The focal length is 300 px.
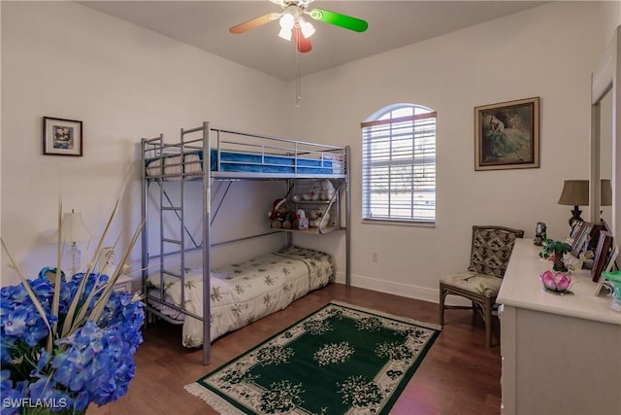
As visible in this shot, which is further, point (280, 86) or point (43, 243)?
point (280, 86)

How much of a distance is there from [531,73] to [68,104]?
3974 millimetres

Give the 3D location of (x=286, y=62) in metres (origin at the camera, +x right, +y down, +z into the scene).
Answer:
(-0.30, -1.81, 3.82)

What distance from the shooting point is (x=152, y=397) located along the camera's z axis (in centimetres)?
187

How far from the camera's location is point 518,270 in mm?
1662

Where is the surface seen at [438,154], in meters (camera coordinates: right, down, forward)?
(1.37, -0.57, 3.27)

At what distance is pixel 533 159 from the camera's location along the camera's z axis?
108 inches

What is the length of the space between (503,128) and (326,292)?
2560 millimetres

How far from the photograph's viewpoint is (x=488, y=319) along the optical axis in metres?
2.38

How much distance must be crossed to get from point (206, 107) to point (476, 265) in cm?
330

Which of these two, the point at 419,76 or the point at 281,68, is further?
the point at 281,68

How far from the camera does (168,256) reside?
3107 mm

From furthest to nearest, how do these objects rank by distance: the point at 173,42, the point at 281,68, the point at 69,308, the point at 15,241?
1. the point at 281,68
2. the point at 173,42
3. the point at 15,241
4. the point at 69,308

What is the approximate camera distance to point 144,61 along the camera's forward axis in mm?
2914

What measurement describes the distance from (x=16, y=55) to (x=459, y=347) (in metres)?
3.99

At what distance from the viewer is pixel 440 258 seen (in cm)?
330

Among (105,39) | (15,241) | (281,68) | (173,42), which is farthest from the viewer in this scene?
(281,68)

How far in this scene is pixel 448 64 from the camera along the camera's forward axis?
3162 mm

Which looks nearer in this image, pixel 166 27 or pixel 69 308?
pixel 69 308

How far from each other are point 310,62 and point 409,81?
1.25 m

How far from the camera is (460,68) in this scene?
310 centimetres

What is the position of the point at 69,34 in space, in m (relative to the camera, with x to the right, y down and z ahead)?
(-1.95, -1.40, 2.46)

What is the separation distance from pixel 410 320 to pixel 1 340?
2.94 metres
